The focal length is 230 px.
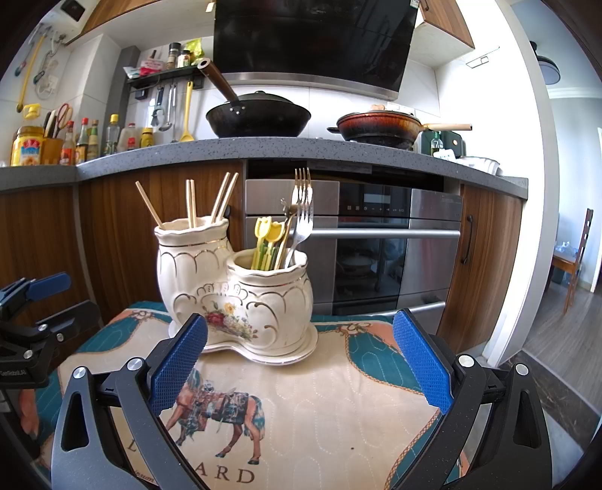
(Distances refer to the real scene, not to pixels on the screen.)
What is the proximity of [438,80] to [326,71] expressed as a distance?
764 mm

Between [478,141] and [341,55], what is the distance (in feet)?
2.546

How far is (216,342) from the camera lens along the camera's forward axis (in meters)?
0.239

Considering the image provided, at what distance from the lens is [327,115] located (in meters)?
0.970

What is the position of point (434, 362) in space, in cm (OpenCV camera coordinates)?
(4.8, 4.1, 6.7)

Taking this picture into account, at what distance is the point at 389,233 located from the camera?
491 mm

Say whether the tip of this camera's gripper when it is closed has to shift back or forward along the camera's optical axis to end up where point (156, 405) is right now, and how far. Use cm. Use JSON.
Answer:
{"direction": "back", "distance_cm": 7.6}

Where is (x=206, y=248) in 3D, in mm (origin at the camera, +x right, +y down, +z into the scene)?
(-92, -1, 212)

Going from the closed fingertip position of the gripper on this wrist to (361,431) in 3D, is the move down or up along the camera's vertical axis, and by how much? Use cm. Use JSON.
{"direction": "down", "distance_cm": 11.9}

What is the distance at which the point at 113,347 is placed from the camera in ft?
0.704

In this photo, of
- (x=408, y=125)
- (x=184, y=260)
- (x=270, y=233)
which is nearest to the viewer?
(x=184, y=260)

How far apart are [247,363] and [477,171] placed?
73.7 cm

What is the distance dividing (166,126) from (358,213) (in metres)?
0.936

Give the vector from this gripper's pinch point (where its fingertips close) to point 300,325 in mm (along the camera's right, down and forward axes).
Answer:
(-2, 41, 96)

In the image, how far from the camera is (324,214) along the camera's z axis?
19.80 inches

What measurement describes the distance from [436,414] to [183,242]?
29.6 cm

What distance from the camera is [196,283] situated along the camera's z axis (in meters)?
0.206

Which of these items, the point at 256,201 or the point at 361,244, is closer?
the point at 256,201

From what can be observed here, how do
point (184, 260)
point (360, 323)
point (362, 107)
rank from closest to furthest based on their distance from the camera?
point (184, 260)
point (360, 323)
point (362, 107)

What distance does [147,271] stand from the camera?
47.0 cm

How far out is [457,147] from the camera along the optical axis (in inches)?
34.31

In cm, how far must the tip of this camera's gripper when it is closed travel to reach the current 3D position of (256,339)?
11.0

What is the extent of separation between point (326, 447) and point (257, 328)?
0.418ft

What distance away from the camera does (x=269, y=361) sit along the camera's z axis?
0.218m

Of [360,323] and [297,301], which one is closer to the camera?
[297,301]

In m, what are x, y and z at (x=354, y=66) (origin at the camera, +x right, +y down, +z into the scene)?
(0.248, -0.852, 0.812)

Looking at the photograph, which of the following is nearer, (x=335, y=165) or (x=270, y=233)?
(x=270, y=233)
